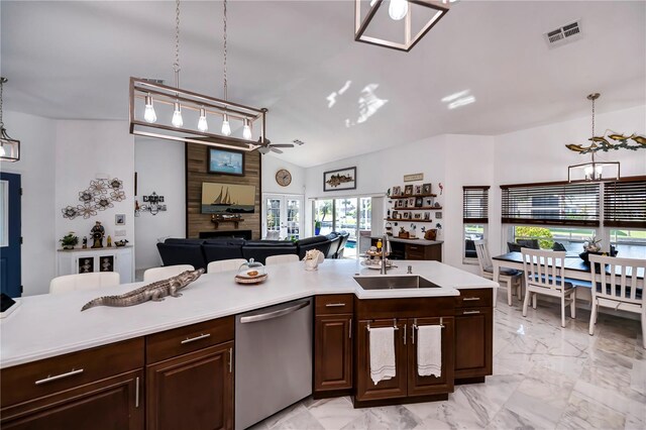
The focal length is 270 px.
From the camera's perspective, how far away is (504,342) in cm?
304

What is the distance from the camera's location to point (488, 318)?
87.6 inches

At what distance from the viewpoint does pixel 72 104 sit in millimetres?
3988

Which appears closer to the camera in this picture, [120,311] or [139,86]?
[120,311]

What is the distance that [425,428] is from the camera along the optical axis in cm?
186

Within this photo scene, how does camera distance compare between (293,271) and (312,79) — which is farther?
(312,79)

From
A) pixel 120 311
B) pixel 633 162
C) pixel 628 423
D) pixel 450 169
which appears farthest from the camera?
pixel 450 169

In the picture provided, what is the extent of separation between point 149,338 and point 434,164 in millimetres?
5352

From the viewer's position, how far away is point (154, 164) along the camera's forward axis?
694 cm

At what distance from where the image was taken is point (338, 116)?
17.7ft

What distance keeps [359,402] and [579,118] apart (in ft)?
16.6

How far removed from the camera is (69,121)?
4.62 m

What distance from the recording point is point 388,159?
21.2 ft

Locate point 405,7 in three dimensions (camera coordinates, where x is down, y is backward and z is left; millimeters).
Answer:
(-933, -1237, -370)

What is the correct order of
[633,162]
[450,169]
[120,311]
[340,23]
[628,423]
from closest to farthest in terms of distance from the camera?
[120,311] → [628,423] → [340,23] → [633,162] → [450,169]

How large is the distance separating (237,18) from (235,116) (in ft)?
3.72

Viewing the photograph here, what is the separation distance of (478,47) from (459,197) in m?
2.79

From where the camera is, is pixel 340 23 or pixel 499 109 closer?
pixel 340 23

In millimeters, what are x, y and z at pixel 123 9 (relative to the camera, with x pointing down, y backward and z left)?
(-1723, -2307, 1672)

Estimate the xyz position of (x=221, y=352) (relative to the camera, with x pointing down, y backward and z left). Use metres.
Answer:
(0.80, -1.59, 0.59)

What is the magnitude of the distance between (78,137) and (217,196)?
3.32 m

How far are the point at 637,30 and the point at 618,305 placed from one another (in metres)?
2.76

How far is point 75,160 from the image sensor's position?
15.4ft
